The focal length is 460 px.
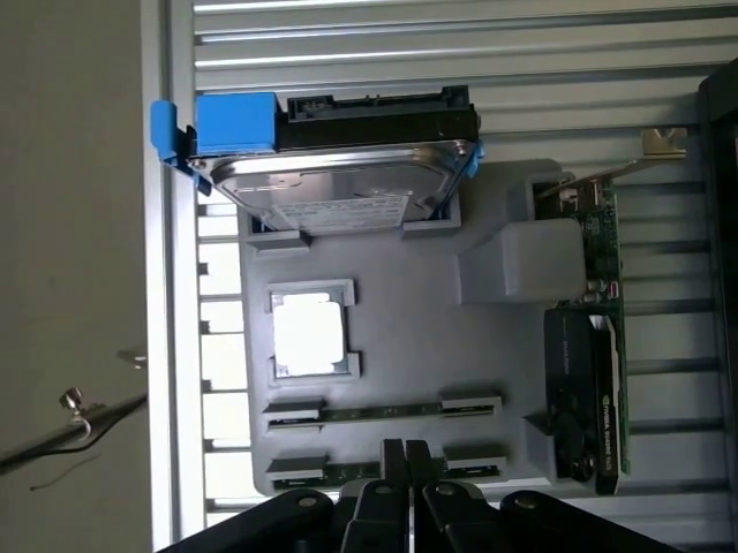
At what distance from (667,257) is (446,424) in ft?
0.608

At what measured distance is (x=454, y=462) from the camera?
0.899 ft

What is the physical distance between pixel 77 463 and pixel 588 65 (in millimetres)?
1406

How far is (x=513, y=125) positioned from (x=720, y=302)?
17.8 centimetres

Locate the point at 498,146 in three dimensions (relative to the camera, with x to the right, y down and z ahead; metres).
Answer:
(0.089, -0.092, 0.309)

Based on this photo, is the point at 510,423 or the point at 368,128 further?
the point at 510,423

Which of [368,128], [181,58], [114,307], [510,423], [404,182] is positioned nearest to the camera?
[368,128]

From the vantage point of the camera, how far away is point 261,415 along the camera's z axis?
0.298m

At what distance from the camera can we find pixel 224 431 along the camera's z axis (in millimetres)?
303

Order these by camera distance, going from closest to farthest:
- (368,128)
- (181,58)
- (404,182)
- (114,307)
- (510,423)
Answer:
(368,128) < (404,182) < (510,423) < (181,58) < (114,307)

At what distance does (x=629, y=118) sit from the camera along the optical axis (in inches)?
12.07

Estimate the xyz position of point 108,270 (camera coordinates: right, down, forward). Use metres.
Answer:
(-0.693, -0.031, 1.204)

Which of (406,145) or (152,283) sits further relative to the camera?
(152,283)

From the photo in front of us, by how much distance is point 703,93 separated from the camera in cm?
29.6

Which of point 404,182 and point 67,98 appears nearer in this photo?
point 404,182

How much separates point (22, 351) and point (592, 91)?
1.446 m

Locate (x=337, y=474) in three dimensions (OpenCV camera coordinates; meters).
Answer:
(-0.019, 0.120, 0.283)

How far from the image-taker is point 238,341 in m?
0.306

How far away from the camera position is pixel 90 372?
3.911 ft

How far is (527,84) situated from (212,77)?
219 mm

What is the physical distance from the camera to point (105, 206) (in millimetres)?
1216

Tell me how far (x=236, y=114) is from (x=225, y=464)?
0.240m

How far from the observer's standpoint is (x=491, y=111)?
310 mm
